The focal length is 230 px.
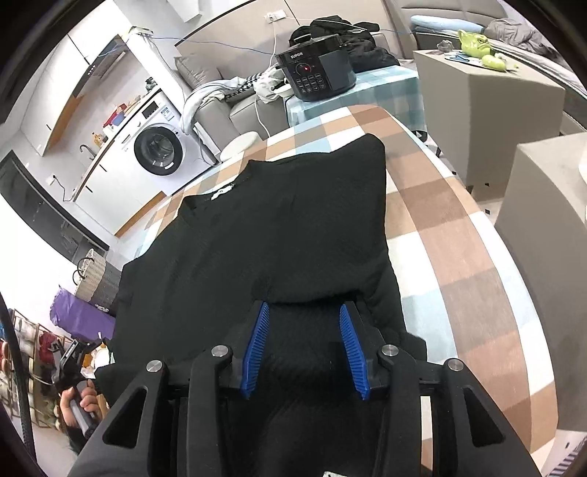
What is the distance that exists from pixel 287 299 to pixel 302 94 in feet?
2.853

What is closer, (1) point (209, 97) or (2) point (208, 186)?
(2) point (208, 186)

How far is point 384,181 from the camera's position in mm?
247

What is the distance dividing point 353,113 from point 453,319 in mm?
433

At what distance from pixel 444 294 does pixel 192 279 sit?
1.040 ft

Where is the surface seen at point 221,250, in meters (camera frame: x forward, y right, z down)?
(0.311, -0.116, -0.002)

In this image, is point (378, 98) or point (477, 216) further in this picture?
point (378, 98)

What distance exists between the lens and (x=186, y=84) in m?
1.251

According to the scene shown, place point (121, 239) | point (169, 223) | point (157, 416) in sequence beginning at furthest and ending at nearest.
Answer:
point (121, 239) > point (169, 223) > point (157, 416)

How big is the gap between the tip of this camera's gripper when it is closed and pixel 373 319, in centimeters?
7.3

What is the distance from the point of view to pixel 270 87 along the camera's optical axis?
3.680 feet

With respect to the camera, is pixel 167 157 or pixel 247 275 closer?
pixel 247 275

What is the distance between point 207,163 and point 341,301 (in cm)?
194.1

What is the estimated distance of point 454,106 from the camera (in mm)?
448

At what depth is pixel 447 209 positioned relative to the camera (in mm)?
212

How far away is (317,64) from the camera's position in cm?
62.0

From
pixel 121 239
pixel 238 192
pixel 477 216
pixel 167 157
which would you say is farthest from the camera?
pixel 121 239

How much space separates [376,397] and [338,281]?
0.143 metres

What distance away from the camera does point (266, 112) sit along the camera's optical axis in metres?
1.270

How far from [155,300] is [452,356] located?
41.1 cm

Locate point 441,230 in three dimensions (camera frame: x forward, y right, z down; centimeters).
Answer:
(20.4, 14.5, -2.2)

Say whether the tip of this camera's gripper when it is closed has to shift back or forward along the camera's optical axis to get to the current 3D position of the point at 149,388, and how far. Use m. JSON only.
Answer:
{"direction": "back", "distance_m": 0.076}

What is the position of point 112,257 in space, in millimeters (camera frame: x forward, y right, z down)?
(2026, -2324, 73)

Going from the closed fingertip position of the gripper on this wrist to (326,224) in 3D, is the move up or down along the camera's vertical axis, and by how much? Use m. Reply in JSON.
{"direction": "up", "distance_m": 0.067}

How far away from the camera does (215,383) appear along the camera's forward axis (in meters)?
0.061

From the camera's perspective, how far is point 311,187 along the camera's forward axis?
29.6 cm

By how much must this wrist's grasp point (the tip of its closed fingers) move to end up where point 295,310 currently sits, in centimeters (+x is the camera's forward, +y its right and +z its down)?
(8.0, -0.8, 2.0)
